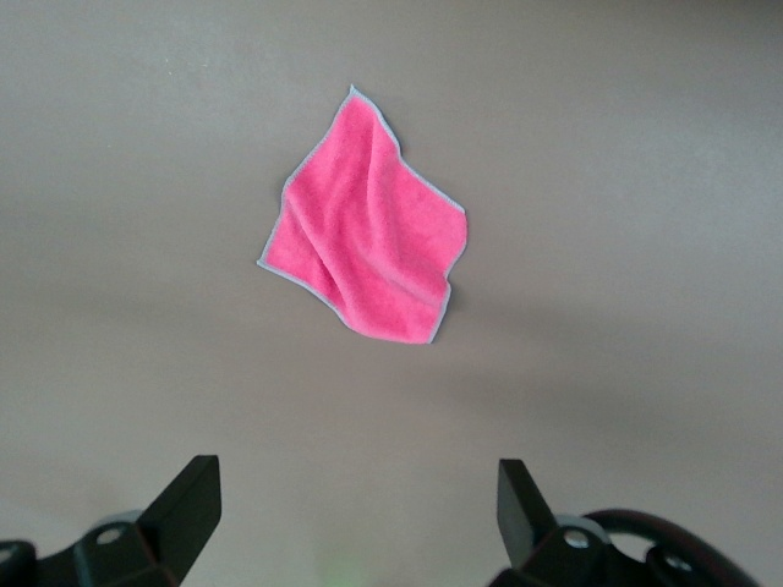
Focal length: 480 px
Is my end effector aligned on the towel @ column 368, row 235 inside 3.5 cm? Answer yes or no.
No.
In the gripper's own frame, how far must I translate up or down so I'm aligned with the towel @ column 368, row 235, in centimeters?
Up: 8.4 cm.
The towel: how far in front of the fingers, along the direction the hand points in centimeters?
37.7 cm.
